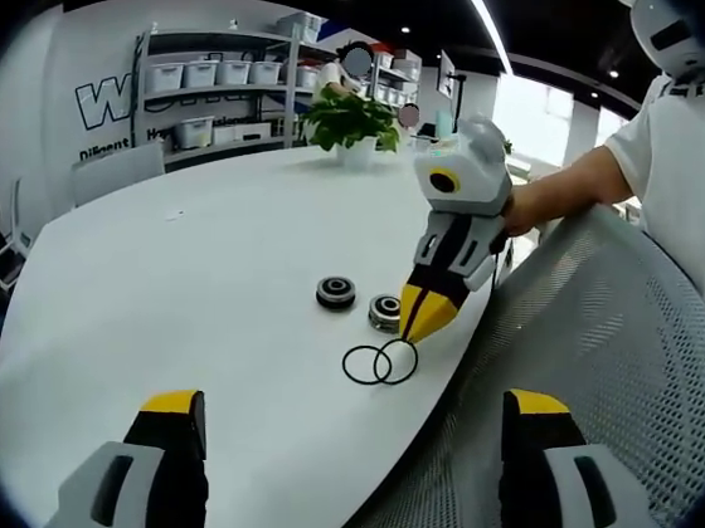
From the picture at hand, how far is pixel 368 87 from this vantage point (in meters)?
3.072

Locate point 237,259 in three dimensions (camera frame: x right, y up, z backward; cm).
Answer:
(-16.5, 0.7, -35.8)

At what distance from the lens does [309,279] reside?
330mm

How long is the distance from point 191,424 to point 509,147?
4.925 m

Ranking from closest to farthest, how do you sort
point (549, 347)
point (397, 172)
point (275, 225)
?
point (549, 347)
point (275, 225)
point (397, 172)

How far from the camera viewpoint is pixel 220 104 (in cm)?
217.4

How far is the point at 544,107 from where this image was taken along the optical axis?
3.538 metres

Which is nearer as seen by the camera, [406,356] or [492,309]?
[406,356]

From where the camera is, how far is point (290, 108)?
2276 mm

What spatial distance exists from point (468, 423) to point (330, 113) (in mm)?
919

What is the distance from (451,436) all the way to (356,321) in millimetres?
149

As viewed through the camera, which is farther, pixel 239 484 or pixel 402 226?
pixel 402 226

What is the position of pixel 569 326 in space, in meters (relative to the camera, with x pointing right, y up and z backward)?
(0.173, -0.048, -0.156)

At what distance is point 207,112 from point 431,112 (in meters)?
4.380

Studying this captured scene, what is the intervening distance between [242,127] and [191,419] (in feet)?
9.003

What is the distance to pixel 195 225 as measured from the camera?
1.483ft

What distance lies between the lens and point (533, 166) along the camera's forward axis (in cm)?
410.6

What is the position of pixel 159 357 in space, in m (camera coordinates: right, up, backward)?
(-0.192, -0.089, -0.200)

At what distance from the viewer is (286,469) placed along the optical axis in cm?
13.9

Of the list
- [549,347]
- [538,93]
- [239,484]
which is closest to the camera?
[239,484]

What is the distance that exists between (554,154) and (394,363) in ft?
18.867

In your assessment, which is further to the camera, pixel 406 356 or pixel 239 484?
pixel 406 356

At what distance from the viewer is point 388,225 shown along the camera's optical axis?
1.629 ft
